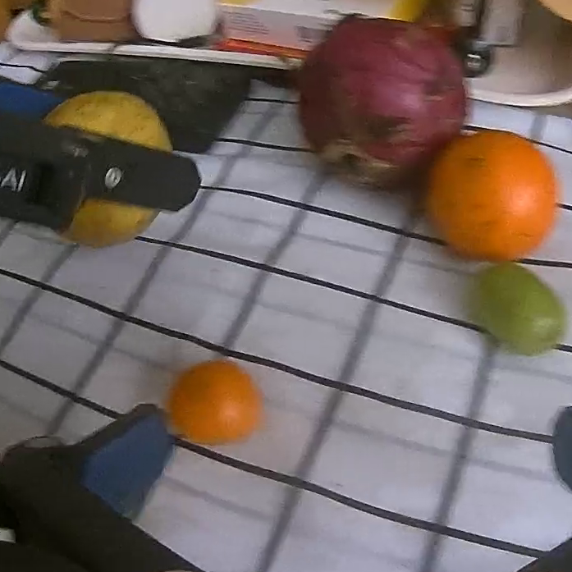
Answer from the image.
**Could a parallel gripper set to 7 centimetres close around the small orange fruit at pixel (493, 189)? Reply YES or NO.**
YES

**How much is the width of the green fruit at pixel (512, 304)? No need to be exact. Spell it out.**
three centimetres

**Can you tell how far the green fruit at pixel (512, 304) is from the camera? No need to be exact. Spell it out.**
twenty-one centimetres

